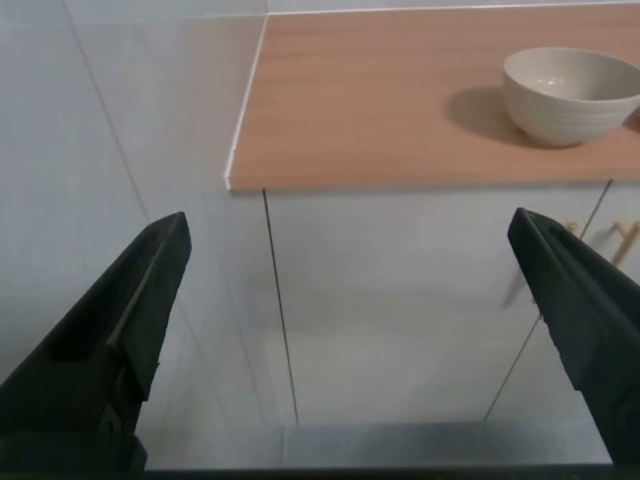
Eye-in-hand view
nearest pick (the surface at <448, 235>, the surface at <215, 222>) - The surface at <215, 222>
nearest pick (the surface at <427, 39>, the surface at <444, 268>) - The surface at <444, 268>
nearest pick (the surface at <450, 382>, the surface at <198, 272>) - The surface at <198, 272>
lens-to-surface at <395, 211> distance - 49 cm
